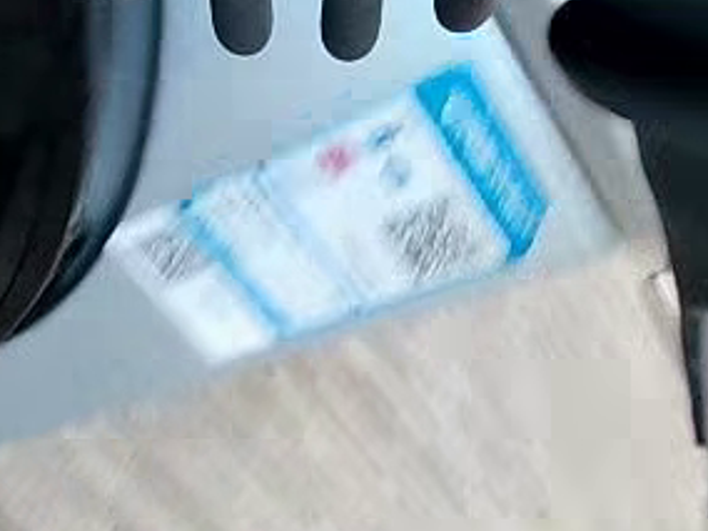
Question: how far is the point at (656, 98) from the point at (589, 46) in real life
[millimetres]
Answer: 10 mm

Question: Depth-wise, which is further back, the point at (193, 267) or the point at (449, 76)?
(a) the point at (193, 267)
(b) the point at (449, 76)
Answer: (a)

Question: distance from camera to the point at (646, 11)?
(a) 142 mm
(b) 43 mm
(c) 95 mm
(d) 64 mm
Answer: (d)

